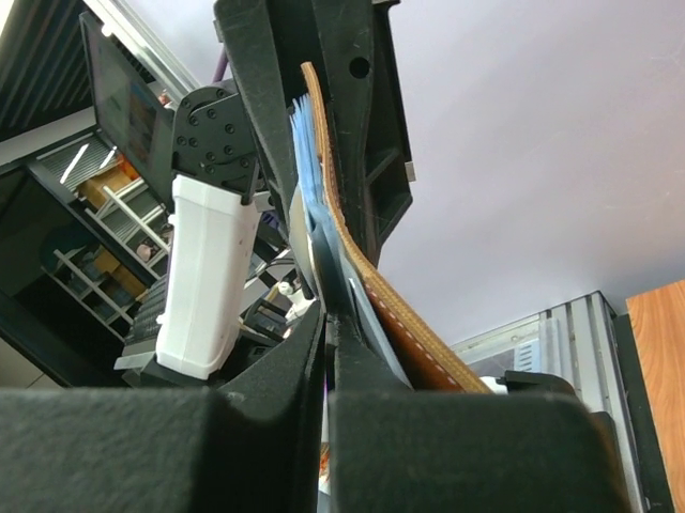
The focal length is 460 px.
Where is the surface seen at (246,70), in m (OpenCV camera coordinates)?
(-0.036, -0.070, 0.173)

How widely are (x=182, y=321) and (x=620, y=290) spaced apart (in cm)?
57.2

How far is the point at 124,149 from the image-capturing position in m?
0.744

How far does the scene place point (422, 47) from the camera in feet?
1.782

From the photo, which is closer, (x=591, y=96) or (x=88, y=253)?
(x=591, y=96)

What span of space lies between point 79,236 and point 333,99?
15.869 feet

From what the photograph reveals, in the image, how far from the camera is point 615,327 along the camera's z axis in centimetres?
59.5

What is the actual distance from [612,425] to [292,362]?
50.0cm

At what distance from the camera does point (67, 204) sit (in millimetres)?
4077

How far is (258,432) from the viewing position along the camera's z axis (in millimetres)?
45

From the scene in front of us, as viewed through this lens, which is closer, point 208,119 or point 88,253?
point 208,119

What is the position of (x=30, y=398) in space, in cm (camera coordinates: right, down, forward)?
(-2.3, 1.1, 3.5)

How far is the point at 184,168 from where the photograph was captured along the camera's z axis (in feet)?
0.973

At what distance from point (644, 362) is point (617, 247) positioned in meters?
0.160

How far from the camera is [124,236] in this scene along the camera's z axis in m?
4.234

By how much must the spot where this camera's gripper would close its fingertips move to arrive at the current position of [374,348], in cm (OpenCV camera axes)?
(1.1, 0.2, -4.6)

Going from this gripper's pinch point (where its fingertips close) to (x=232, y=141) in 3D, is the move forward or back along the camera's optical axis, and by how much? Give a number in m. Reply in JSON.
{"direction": "forward", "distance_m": 0.131}

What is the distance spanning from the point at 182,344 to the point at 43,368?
13.090 feet

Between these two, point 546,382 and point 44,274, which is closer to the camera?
point 546,382

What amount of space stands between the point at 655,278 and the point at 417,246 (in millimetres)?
319

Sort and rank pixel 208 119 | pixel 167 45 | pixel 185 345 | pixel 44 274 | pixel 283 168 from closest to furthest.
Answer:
pixel 283 168
pixel 208 119
pixel 185 345
pixel 167 45
pixel 44 274

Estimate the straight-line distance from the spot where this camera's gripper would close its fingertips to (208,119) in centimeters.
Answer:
17.9

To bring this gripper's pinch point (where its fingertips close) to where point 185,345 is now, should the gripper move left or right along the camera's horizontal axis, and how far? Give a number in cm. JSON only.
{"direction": "left", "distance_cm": 12.3}

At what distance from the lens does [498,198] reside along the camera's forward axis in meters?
0.616

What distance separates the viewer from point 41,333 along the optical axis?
12.327ft

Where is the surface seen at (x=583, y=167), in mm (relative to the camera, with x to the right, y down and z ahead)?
(296, -109, 556)

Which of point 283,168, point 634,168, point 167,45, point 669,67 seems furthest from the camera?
point 167,45
